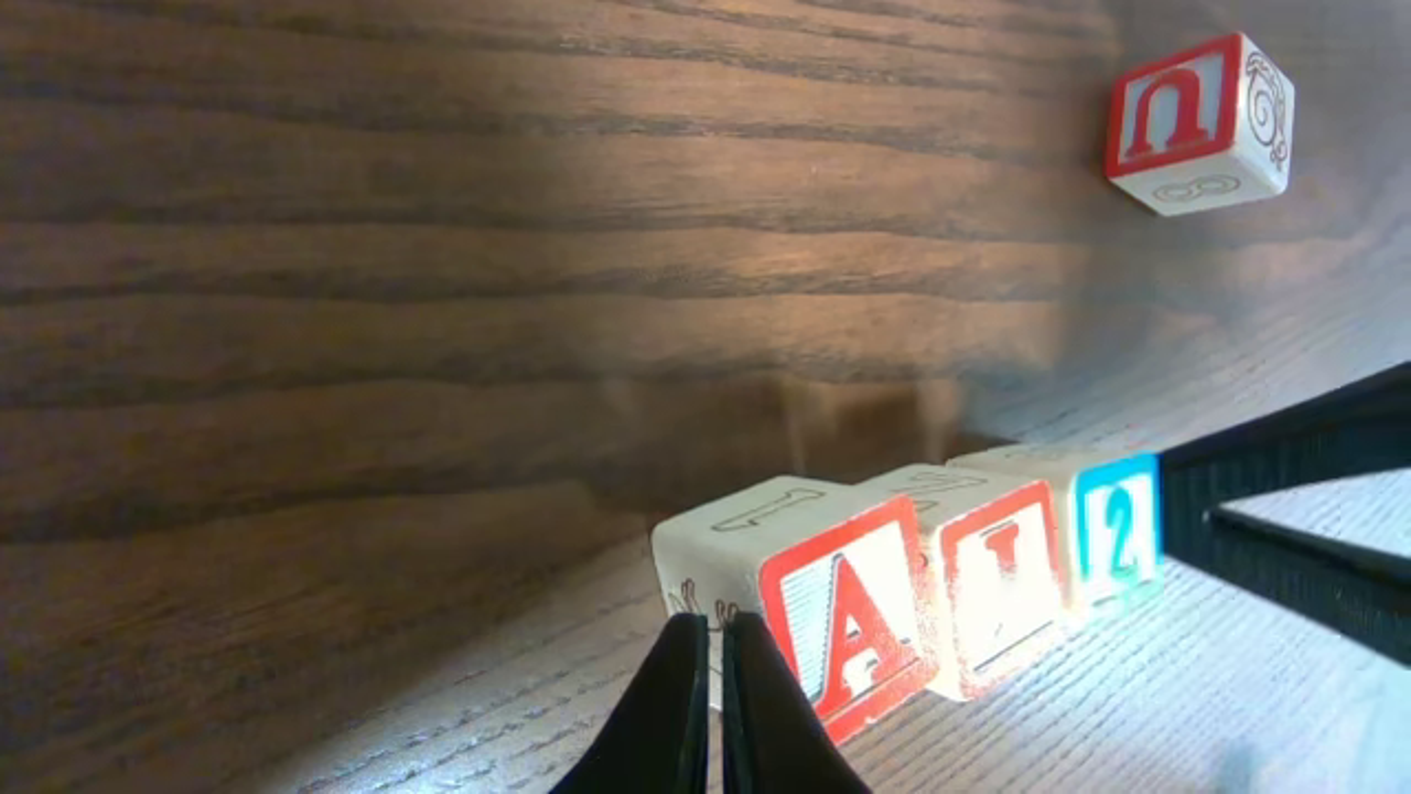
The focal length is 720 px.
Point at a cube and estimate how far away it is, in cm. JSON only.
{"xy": [993, 541], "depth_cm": 11.3}
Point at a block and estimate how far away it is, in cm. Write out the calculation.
Position in the image: (1202, 102)
Endpoints: (1184, 52), (1215, 208)
Apparent size = sqrt((1215 - 1184)^2 + (208 - 52)^2) = 159 px
Physical size ≈ 4.0 cm
Distance from the camera = focal length * physical size / apparent size = 720 * 4.0 / 159 = 18.1 cm
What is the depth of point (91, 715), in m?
0.080
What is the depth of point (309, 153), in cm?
9.1
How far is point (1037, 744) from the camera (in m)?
0.173
